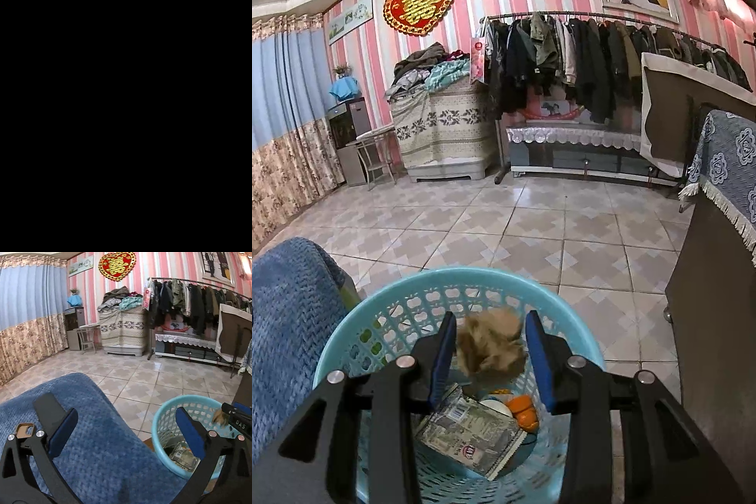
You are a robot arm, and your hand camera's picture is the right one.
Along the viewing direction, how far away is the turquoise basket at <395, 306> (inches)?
9.4

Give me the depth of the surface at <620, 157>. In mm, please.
1527

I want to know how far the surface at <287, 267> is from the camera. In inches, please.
11.2

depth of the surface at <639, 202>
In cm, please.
138.7

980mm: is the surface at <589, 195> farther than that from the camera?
Yes

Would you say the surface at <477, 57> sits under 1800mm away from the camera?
Yes

